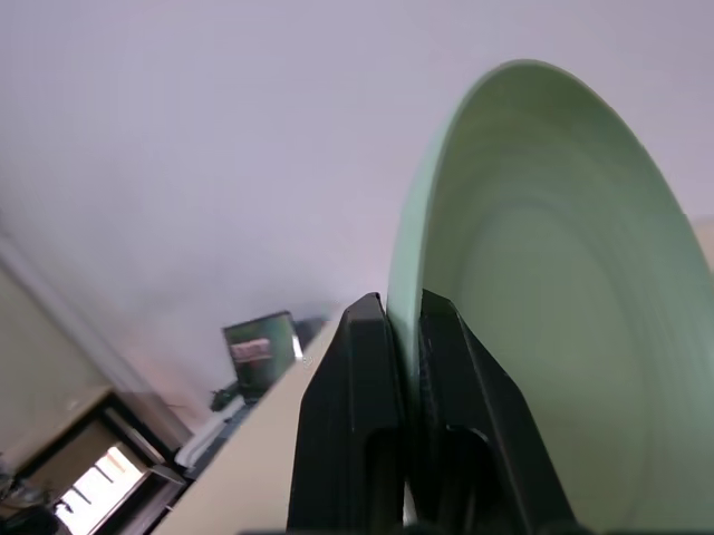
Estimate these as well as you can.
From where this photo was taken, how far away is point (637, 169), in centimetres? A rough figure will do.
18 centimetres.
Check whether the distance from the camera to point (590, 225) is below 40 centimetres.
Yes.
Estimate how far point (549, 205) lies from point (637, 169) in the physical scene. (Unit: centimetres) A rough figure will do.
Roughly 5 centimetres in a straight line.
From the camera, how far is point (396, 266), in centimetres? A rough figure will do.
8 centimetres.
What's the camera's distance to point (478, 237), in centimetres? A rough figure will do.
Around 14 centimetres.
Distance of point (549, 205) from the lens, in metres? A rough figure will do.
It's roughly 0.17 metres from the lens.
